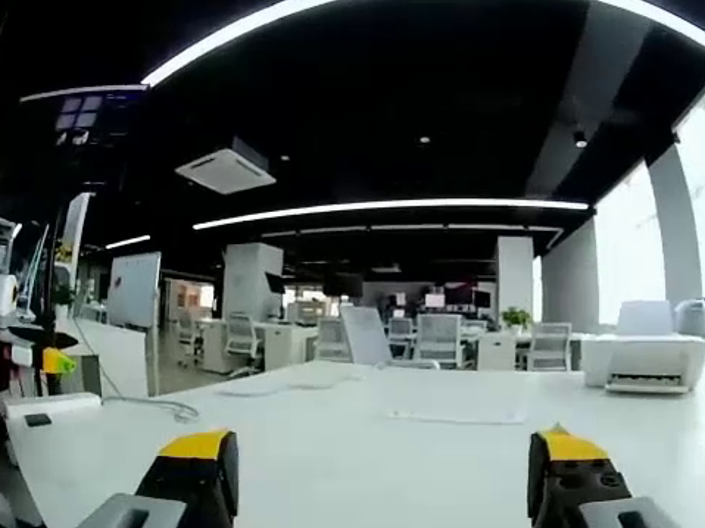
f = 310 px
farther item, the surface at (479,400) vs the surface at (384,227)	surface at (384,227)
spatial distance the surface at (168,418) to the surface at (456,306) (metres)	5.2
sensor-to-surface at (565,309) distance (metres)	4.4
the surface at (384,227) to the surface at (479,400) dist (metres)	4.7
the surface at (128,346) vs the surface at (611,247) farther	surface at (611,247)
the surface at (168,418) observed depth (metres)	0.4
